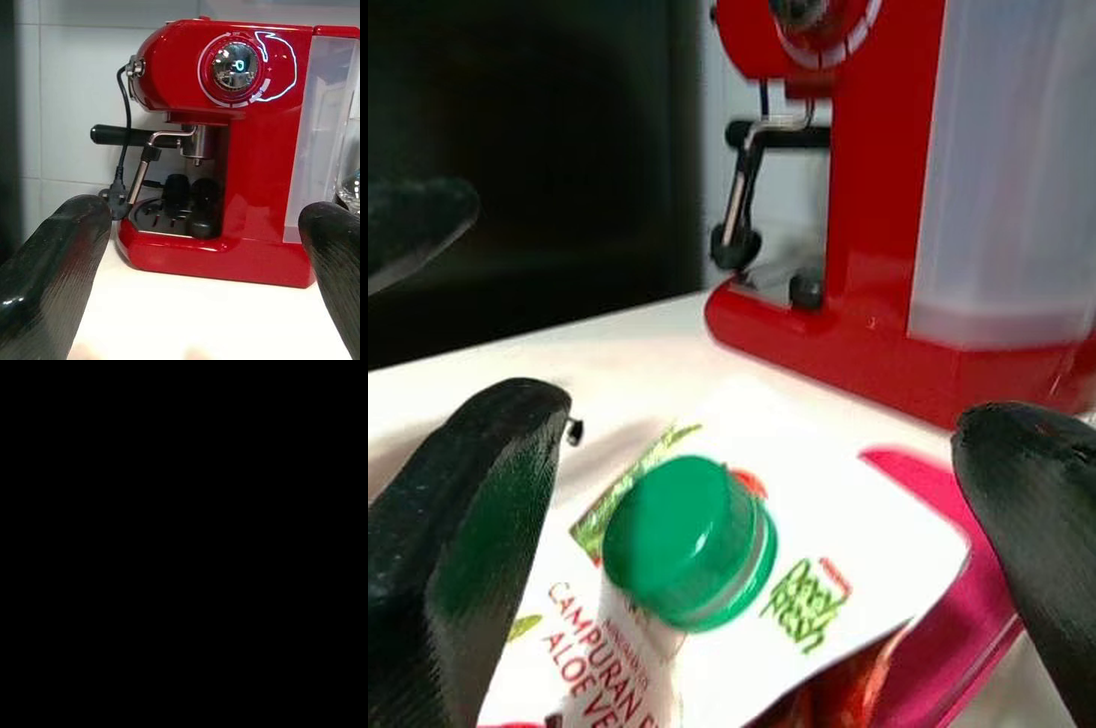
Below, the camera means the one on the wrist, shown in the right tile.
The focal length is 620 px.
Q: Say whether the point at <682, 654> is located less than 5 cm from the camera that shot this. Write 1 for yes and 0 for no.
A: 0
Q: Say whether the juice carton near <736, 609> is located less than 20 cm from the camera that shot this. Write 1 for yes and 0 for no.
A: 1
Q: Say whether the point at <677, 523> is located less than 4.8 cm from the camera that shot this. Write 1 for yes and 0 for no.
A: 0
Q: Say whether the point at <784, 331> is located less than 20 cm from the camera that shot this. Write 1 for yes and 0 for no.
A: 0
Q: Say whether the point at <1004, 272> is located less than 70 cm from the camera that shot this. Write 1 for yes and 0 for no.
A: 1
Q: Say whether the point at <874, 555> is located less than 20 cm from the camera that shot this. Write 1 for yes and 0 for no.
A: 1
